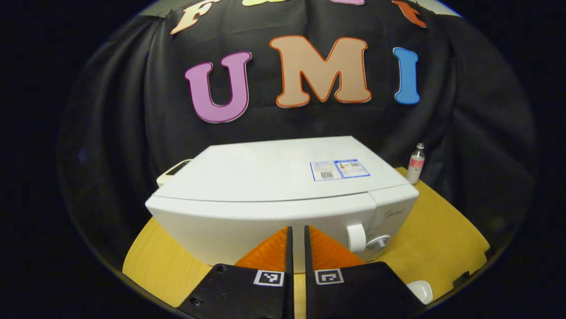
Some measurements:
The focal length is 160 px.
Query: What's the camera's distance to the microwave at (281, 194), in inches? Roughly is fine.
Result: 8 in.
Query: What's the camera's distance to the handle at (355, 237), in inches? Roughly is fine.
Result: 6 in.
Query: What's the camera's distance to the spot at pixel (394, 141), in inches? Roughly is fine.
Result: 21 in.
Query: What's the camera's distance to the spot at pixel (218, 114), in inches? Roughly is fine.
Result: 23 in.
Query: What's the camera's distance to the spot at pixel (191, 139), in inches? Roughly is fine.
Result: 25 in.
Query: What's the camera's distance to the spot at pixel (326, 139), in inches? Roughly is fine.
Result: 15 in.
